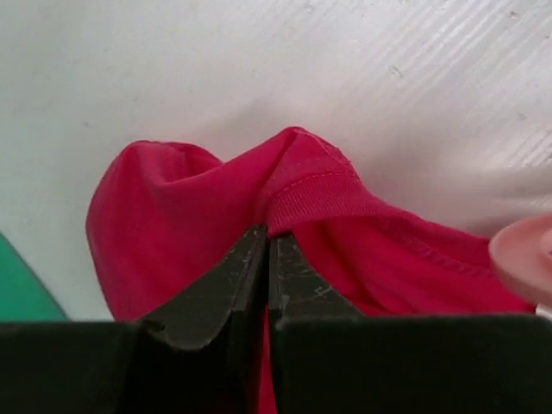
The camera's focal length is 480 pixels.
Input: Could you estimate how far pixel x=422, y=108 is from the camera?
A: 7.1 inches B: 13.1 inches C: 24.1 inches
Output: A: 7.1 inches
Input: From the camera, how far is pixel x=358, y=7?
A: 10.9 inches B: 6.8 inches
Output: B: 6.8 inches
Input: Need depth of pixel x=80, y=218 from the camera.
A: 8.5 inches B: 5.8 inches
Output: A: 8.5 inches
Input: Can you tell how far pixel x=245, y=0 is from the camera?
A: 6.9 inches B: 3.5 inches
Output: A: 6.9 inches
